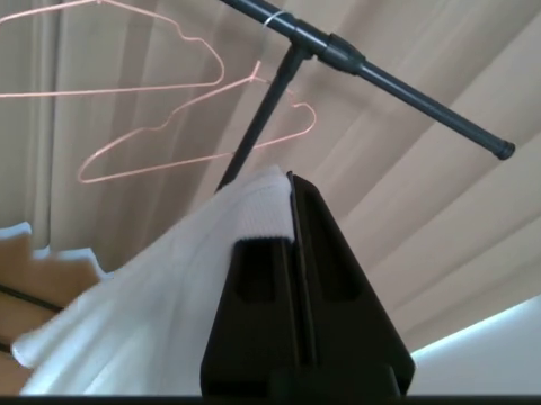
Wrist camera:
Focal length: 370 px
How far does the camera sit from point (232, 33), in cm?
Its depth is about 69.9 cm.
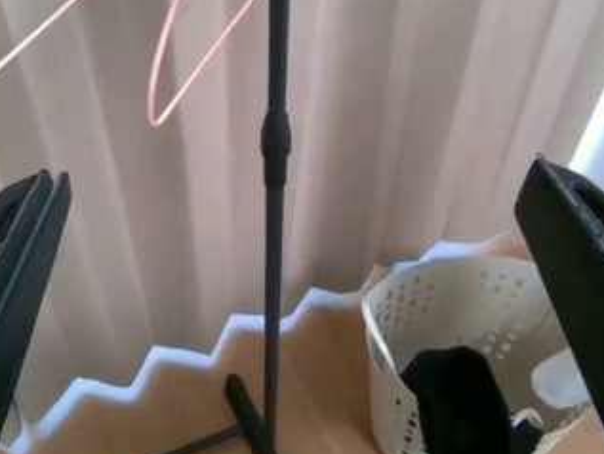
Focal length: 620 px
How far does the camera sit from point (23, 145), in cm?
Its depth is about 85.1 cm.
